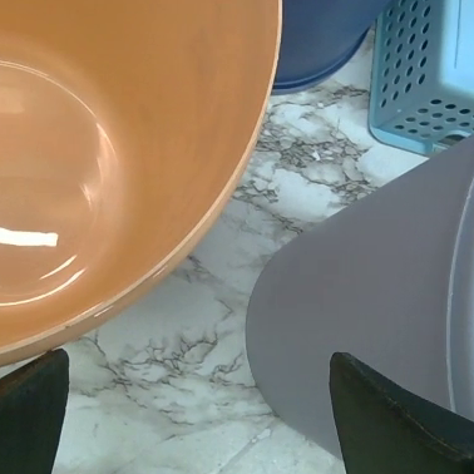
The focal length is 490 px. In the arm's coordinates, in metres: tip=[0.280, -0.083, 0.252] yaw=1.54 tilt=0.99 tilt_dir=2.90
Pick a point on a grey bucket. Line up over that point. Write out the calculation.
Grey bucket: pixel (465, 279)
Where the gripper would land: (119, 351)
Gap right in the image ~ 0.077 m
Gap up in the image ~ 0.025 m
Image right, in the arm's axes = (cos(yaw), sin(yaw)) = (cos(1.54), sin(1.54)) = (0.031, 1.000)
Image up, in the arm's axes = (-sin(yaw), cos(yaw)) = (-1.000, 0.031)
Move = gap right * image right + gap up * image up = 0.077 * (0.031, 1.000) + 0.025 * (-1.000, 0.031) = (-0.023, 0.078) m
New position = tip + move = (0.280, -0.083) + (-0.023, 0.078) = (0.257, -0.005) m
Distance to move = sqrt((-0.023)**2 + 0.078**2) = 0.081 m
Lined up already (within 0.02 m)? 0.081 >= 0.02, so no
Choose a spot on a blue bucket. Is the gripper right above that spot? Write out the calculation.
Blue bucket: pixel (326, 25)
Where the gripper would land: (119, 351)
Gap right in the image ~ 0.138 m
Gap up in the image ~ 0.238 m
Image right, in the arm's axes = (cos(yaw), sin(yaw)) = (cos(1.54), sin(1.54)) = (0.031, 1.000)
Image up, in the arm's axes = (-sin(yaw), cos(yaw)) = (-1.000, 0.031)
Move = gap right * image right + gap up * image up = 0.138 * (0.031, 1.000) + 0.238 * (-1.000, 0.031) = (-0.234, 0.145) m
New position = tip + move = (0.280, -0.083) + (-0.234, 0.145) = (0.046, 0.062) m
Distance to move = sqrt((-0.234)**2 + 0.145**2) = 0.275 m
Lined up (within 0.02 m)? 0.275 >= 0.02, so no
